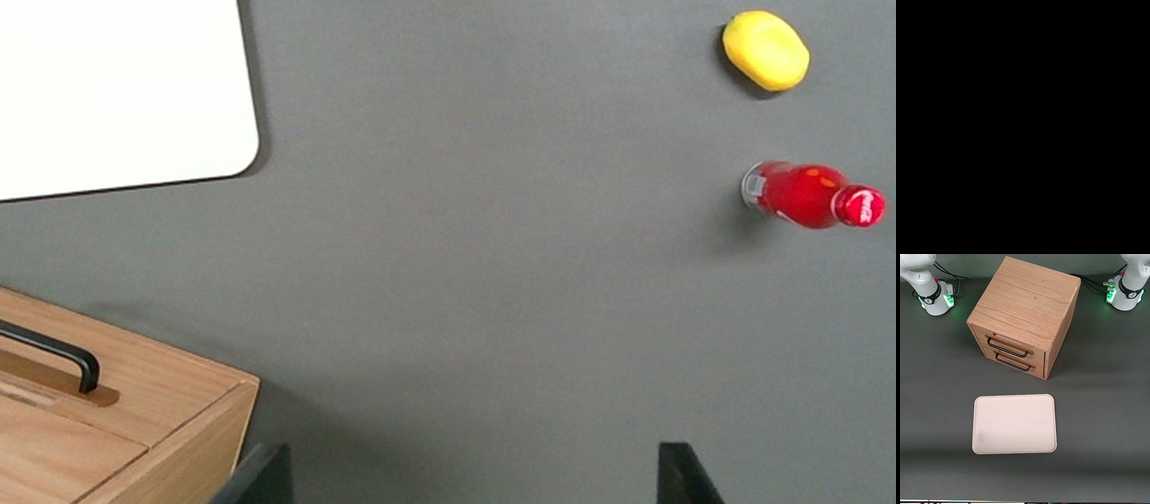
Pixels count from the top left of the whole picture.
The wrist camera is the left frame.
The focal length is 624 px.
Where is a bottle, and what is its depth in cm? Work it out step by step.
Position in the image: (811, 198)
Edges: (811, 229), (816, 165)
Size in the image = sqrt((816 - 811)^2 + (229 - 165)^2) = 64 px
True size ≈ 4.9 cm
Depth = focal length * true size / size in the image = 624 * 4.9 / 64 = 47.8 cm
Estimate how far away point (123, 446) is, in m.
0.463
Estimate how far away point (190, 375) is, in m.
0.596
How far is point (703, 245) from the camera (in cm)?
60.7
